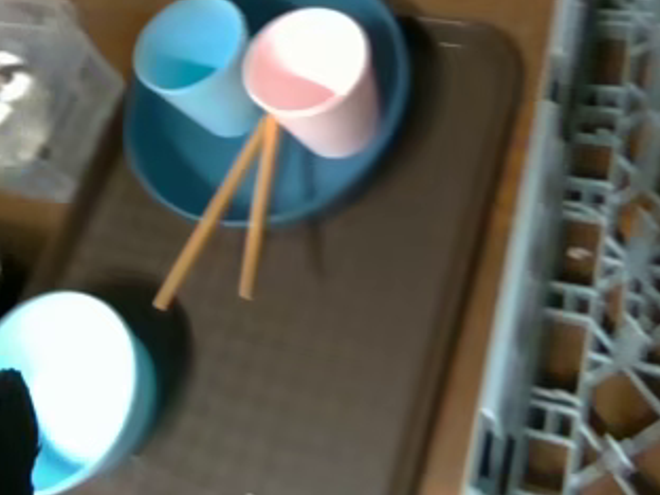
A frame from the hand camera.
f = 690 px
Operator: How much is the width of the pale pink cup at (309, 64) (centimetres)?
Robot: 9.5 cm
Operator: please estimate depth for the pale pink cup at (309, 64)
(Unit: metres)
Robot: 0.440 m
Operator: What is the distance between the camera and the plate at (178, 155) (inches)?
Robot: 19.9 in
